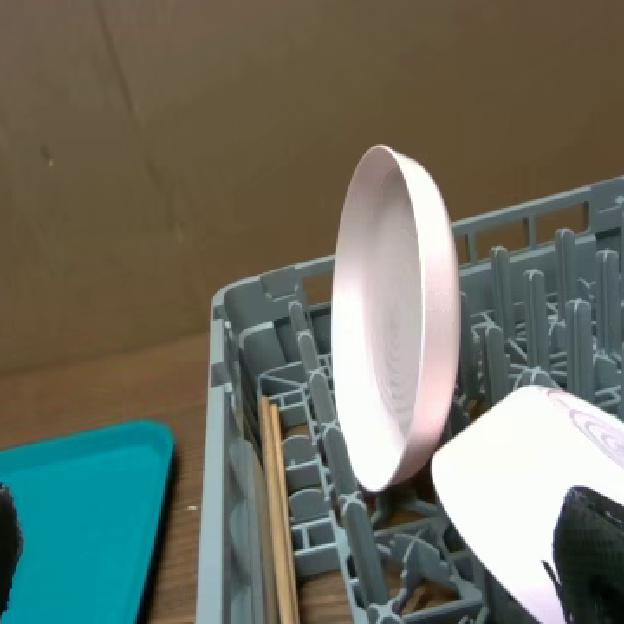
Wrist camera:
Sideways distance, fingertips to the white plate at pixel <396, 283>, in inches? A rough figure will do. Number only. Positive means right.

2

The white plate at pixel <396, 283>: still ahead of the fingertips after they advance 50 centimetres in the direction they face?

No.

